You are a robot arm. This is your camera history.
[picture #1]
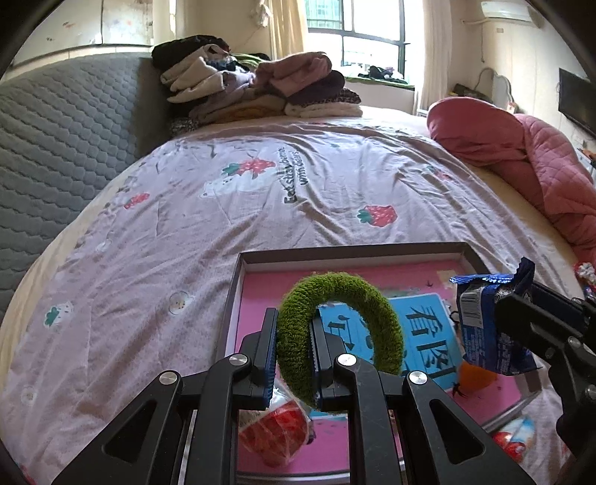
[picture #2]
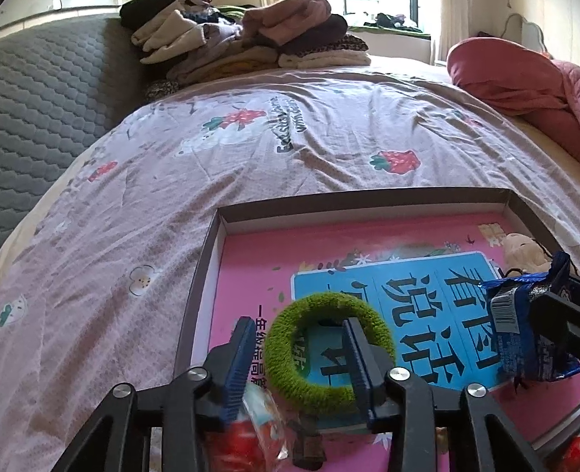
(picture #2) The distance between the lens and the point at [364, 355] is 0.09 m.
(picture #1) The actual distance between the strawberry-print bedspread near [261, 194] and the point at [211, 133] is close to 0.51 m.
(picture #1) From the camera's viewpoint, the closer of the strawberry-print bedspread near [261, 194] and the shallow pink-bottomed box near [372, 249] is the shallow pink-bottomed box.
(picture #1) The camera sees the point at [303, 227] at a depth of 0.33 m.
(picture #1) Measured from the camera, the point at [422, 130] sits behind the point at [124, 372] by 0.61 m.
